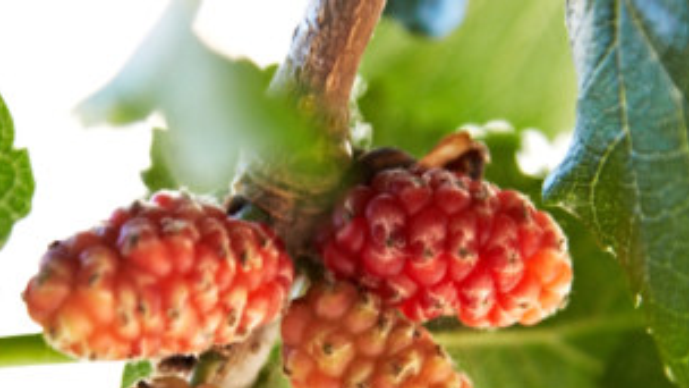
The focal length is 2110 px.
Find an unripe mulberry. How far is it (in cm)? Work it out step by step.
Position in the image: (159, 282)
Opposite edges: (26, 302), (291, 262)
Span in the image = √((291 - 26)² + (302 - 262)²) = 268 px
True span ≈ 2.1 cm
Distance = focal length · true span / span in the image = 2110 · 2.1 / 268 = 16.5 cm
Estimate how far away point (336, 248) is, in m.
0.176
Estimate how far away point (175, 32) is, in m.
0.153
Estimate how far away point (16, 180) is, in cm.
19.3
